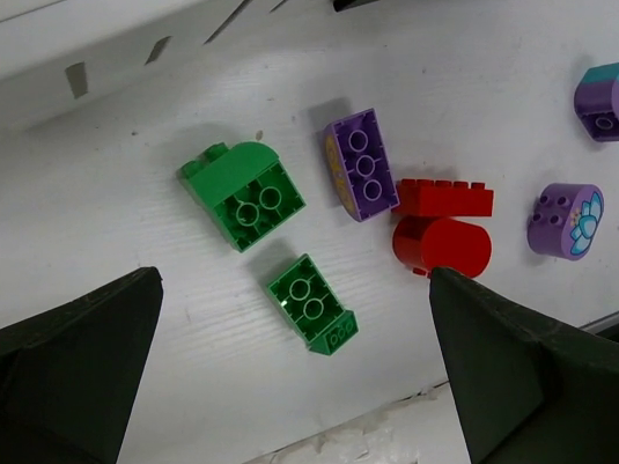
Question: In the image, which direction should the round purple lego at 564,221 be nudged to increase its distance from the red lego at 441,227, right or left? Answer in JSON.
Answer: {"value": "right"}

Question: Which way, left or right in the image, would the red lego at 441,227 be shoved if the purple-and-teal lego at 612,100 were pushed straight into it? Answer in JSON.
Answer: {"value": "left"}

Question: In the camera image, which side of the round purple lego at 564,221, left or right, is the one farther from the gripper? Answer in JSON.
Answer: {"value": "right"}

